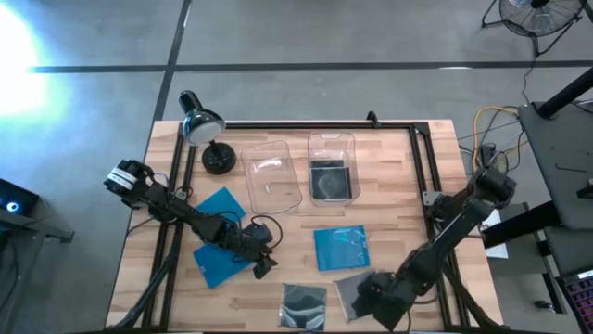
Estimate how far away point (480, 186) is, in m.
0.681
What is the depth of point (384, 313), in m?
0.767
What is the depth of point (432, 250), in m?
0.685
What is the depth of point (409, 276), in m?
0.707
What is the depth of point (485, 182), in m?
0.665
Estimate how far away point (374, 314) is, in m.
0.772
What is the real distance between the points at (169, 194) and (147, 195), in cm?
4.6
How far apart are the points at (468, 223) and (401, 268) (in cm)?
18.7
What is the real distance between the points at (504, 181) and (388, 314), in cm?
43.0
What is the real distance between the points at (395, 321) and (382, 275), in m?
0.126
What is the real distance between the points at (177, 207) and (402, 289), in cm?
56.7
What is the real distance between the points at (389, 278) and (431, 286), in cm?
14.6
